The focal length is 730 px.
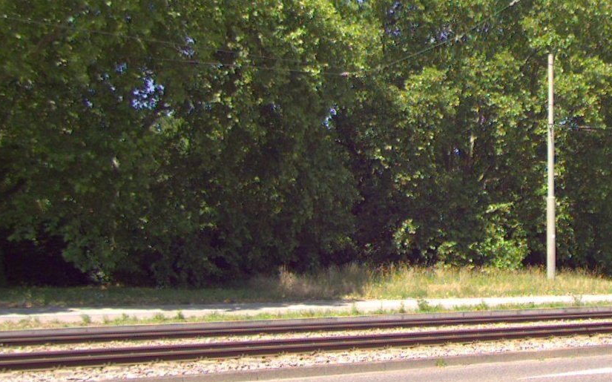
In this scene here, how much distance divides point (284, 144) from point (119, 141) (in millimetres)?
7547

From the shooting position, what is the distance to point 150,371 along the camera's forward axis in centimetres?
972

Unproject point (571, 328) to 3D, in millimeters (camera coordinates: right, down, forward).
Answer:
(5464, 2695, 14391)

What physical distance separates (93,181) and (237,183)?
1002 centimetres

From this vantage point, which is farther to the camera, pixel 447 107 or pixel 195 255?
pixel 447 107

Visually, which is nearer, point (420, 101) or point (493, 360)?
point (493, 360)

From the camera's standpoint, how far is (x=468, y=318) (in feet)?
55.7

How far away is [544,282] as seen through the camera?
2880cm

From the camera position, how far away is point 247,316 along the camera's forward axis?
17.2 meters

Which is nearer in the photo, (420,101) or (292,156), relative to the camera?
(292,156)

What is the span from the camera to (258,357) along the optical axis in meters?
10.8

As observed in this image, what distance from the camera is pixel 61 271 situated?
35557 millimetres

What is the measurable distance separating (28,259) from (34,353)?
25713 millimetres

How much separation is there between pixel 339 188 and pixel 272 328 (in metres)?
19.6

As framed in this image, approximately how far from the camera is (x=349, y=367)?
10408mm

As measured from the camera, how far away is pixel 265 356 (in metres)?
11.0

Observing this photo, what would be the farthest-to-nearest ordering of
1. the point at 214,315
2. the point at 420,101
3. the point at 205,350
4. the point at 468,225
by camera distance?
the point at 468,225, the point at 420,101, the point at 214,315, the point at 205,350

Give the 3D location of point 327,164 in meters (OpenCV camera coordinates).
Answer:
(1.12, -1.22, 35.83)

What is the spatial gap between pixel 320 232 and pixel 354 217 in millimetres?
8447

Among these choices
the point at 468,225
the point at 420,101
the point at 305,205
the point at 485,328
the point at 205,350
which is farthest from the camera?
the point at 468,225

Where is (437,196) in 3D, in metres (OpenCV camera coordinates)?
(6.77, 0.27, 37.17)

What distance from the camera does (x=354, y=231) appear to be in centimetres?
4141

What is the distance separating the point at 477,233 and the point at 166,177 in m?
15.5
